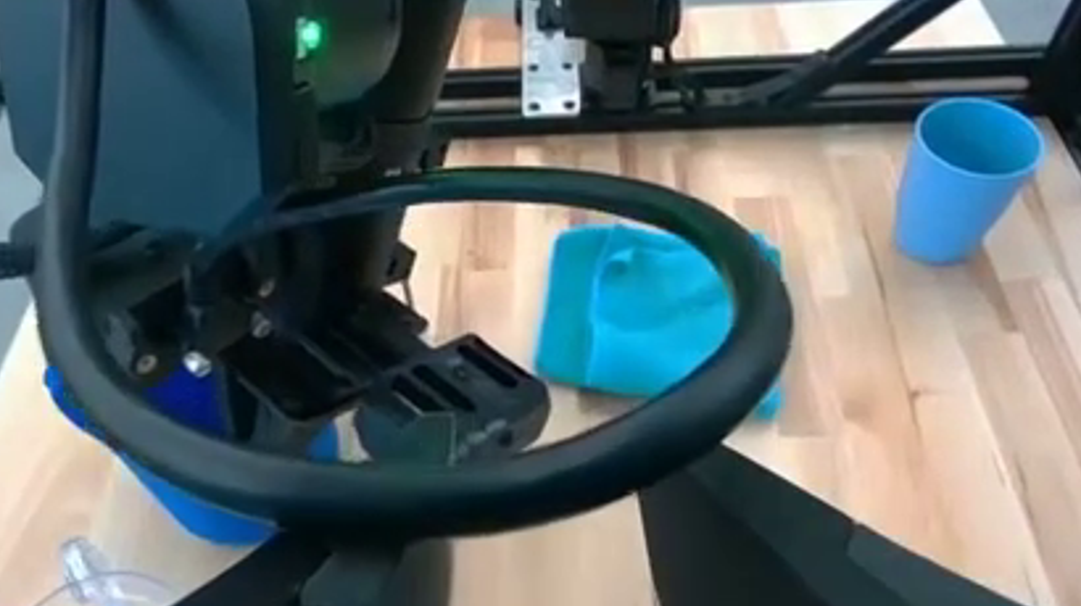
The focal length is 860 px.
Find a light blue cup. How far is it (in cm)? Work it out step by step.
Location: (971, 180)
Edge pixels: (943, 265), (988, 100)
Size in the image = √((988 − 943)² + (265 − 100)²) = 171 px
Physical size ≈ 11.9 cm
Depth = focal length × physical size ÷ size in the image = 860 × 11.9 ÷ 171 = 59.8 cm
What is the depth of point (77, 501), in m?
0.406
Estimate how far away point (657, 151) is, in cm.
73.1
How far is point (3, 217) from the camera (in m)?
2.020
